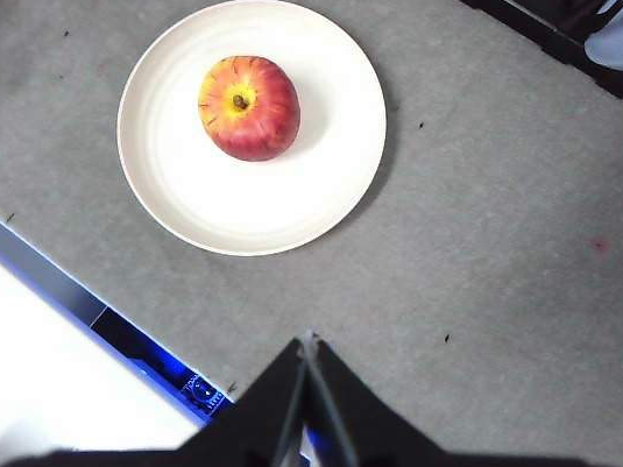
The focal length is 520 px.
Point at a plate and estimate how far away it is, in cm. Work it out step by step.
Position in the image: (281, 204)
Edges: (158, 220), (345, 33)
Apparent size = √((345 - 158)² + (220 - 33)²) = 264 px
Actual size ≈ 20.0 cm
Distance from the camera = focal length · actual size / apparent size = 520 · 20.0 / 264 = 39.4 cm
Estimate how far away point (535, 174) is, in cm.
40.1
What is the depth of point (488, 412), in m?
0.376
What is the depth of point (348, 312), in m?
0.391
